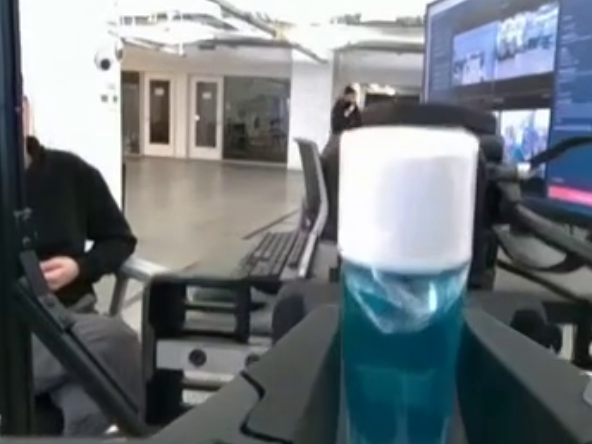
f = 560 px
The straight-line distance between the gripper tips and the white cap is 39 millimetres.
